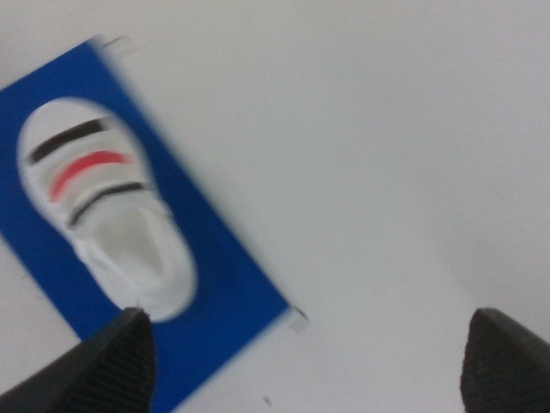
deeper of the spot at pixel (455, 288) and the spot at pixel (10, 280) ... the spot at pixel (455, 288)
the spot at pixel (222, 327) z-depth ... 28.7 centimetres
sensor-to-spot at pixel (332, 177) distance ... 32.0 centimetres
